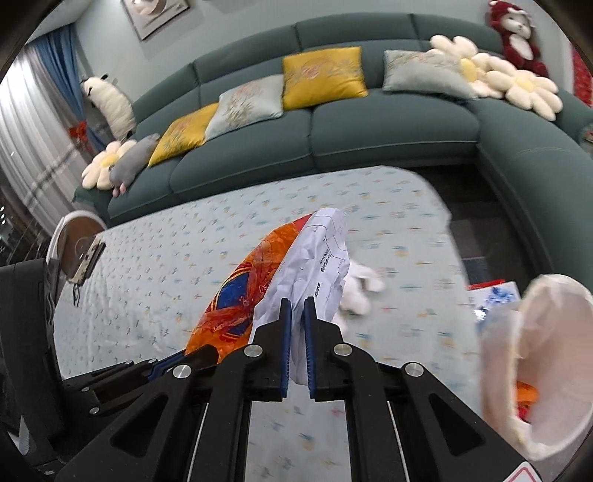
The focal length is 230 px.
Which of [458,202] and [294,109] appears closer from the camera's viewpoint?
[458,202]

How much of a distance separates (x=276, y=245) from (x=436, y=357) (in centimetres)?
20.7

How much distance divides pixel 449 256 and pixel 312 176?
31.3 cm

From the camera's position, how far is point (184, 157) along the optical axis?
3.270ft

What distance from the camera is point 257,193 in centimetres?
48.7

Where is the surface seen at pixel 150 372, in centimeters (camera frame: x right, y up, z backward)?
(-10.3, -8.6, -11.9)

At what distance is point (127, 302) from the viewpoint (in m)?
0.39

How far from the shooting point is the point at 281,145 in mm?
808

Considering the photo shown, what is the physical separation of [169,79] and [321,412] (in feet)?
6.22

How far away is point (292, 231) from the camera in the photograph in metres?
0.19

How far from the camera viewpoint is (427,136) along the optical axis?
2.184 ft

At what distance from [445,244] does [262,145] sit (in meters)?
0.76

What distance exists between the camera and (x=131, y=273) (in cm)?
45.3

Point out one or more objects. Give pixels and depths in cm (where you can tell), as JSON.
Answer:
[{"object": "dark green corner sofa", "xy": [333, 126], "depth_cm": 75.6}, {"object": "crumpled white paper", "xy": [318, 260], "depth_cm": 14.5}, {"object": "whitish bag", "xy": [537, 356]}]

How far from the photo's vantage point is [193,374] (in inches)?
2.53

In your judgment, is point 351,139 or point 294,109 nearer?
point 351,139

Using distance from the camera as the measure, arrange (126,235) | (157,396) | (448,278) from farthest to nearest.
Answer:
1. (126,235)
2. (448,278)
3. (157,396)

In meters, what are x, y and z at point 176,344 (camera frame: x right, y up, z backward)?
(-0.189, -0.147, -0.299)
